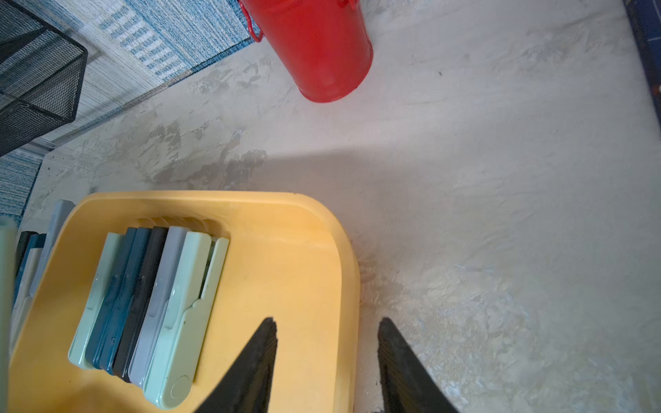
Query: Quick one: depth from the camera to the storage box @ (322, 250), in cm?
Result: 21.1 cm
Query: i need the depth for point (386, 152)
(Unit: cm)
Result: 21.7 cm
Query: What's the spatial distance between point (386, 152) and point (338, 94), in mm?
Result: 84 mm
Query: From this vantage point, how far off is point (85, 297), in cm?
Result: 28.4 cm
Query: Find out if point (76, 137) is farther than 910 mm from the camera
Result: no
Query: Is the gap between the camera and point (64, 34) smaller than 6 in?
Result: no
